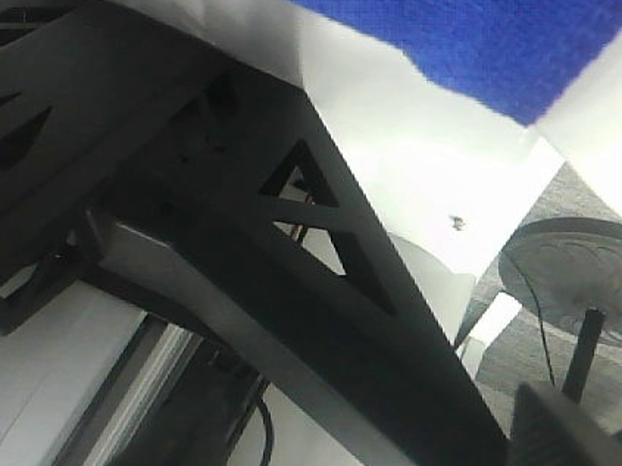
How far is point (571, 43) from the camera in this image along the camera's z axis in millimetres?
112

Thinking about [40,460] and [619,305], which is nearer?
[40,460]

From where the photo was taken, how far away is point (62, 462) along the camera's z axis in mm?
384

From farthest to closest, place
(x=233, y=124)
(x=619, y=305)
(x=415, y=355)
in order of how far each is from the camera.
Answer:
(x=619, y=305), (x=233, y=124), (x=415, y=355)

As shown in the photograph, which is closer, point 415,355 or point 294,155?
point 415,355

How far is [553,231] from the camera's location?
4.734 ft

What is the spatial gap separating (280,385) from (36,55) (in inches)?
7.30

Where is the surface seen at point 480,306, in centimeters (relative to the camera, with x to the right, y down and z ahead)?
(44.0, 19.2, 188.6)

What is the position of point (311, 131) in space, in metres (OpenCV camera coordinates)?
(0.000, -0.052, 0.381)

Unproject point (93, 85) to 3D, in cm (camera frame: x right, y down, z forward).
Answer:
(-9.8, -6.6, 34.4)

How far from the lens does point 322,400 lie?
0.302m

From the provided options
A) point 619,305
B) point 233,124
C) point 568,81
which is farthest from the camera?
point 619,305

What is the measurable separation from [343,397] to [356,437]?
2.6cm

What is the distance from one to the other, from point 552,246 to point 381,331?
1.268 m

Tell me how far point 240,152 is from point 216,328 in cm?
8.4

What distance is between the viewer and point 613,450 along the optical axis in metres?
0.092

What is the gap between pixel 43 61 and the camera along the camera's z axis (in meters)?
0.345

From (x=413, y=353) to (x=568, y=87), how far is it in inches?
7.42

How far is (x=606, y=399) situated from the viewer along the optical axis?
77.94 inches

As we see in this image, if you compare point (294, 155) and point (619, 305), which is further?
point (619, 305)

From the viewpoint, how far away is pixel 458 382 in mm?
287

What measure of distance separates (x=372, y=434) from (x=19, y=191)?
16.6cm

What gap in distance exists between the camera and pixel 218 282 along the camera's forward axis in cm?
31.1
